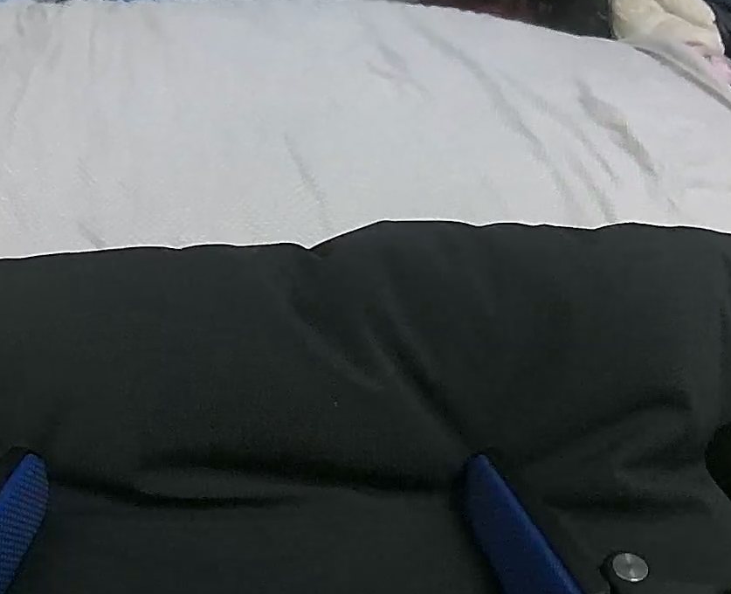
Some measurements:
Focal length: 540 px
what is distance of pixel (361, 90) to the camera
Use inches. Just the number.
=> 21.1
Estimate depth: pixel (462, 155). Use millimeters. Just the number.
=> 481
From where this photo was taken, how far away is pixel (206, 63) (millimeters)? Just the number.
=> 531
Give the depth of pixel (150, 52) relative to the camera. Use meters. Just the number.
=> 0.533
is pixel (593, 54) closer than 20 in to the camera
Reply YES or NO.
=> NO
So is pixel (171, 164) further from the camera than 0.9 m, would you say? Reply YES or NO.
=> NO
